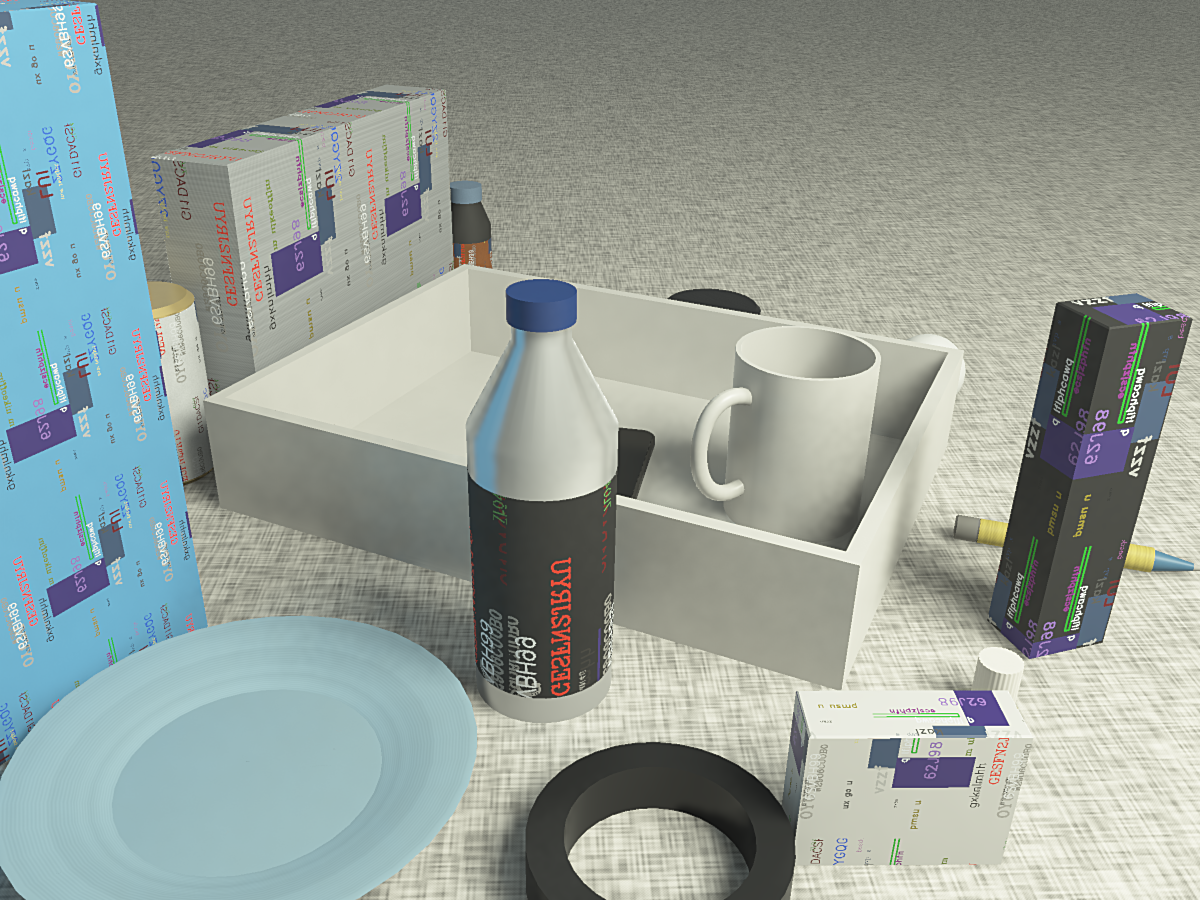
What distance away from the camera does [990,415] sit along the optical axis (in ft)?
2.779

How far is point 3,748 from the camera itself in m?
0.498

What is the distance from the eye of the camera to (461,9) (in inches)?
129.50

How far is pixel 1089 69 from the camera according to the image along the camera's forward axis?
8.013ft

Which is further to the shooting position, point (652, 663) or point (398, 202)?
point (398, 202)

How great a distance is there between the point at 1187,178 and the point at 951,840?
54.85 inches

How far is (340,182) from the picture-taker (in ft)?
2.604

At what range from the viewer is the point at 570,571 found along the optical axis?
0.495m

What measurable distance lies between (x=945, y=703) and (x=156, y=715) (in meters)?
0.356

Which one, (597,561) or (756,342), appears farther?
(756,342)

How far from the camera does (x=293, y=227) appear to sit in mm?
748

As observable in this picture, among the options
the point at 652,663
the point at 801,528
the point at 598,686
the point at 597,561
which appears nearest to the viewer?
the point at 597,561

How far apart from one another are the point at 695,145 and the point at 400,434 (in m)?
1.034

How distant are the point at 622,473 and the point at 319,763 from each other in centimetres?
29.9

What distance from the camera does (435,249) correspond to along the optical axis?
3.121 feet

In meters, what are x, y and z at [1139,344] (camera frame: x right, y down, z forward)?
(0.246, -0.048, 0.506)

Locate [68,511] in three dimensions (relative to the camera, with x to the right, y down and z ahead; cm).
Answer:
(-23.8, 2.8, 49.8)

